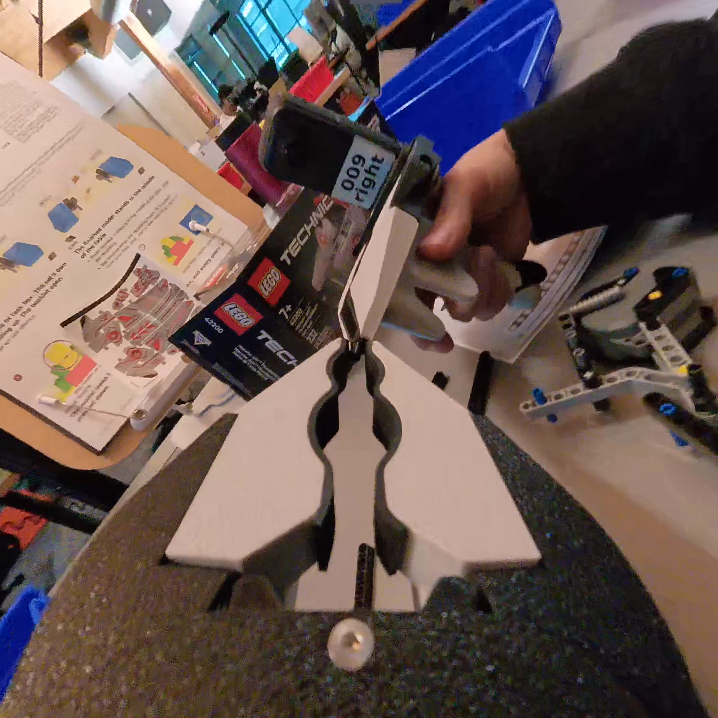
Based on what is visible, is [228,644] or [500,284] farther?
[500,284]

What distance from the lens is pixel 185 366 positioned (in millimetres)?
381

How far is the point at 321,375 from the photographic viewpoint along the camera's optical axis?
11.2 cm

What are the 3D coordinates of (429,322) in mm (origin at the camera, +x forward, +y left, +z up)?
(200, -36, 18)

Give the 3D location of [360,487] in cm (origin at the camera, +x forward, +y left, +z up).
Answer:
(27.8, -0.1, -9.7)

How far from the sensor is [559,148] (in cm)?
22.6

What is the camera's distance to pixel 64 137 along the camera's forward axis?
16.38 inches

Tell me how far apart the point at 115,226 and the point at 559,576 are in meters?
0.49

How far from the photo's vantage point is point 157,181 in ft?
1.42

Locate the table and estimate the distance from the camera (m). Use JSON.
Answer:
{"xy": [635, 495], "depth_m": 0.174}

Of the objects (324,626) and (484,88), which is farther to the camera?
(484,88)

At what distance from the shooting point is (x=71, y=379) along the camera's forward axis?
1.197 ft

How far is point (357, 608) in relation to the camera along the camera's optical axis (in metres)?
0.21

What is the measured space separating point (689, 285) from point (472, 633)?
0.21 meters

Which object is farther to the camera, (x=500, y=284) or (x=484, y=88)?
(x=484, y=88)

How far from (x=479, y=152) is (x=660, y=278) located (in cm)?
12.1

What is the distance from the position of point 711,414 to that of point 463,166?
171 mm

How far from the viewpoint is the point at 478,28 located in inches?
22.10
